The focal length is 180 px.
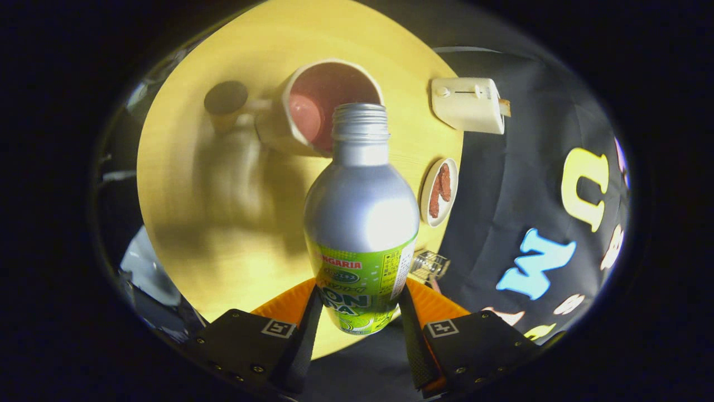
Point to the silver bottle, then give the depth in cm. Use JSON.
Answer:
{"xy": [361, 212], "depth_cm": 7.5}

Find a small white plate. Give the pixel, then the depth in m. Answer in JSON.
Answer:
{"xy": [439, 191], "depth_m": 0.471}

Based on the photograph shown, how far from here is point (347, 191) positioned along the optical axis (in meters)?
0.08

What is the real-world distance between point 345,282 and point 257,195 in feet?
0.58

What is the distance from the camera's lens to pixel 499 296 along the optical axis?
1.766ft

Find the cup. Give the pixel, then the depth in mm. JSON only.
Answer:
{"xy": [321, 106], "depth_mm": 202}

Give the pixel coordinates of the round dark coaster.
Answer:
(225, 97)

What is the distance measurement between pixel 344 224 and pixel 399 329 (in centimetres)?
101.1

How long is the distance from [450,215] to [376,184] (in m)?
0.74

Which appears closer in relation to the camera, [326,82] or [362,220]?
[362,220]

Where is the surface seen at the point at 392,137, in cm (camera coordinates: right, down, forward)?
(5.8, -15.4, 32.0)

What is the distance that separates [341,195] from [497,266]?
80.0cm

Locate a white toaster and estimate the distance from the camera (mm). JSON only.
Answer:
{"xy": [467, 104], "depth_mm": 284}

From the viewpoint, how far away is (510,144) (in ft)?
1.61

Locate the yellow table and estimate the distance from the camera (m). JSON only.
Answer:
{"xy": [223, 223], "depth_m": 0.180}

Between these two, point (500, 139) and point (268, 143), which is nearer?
point (268, 143)

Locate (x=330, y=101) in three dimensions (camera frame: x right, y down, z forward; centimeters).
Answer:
(-3.9, -15.2, 18.7)

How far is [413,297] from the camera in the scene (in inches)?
4.24

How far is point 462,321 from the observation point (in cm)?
6.5

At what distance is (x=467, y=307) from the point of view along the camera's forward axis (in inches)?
25.20

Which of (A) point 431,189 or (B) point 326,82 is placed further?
(A) point 431,189

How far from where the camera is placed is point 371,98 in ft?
0.49

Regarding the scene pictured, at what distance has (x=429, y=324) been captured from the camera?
6.9 centimetres
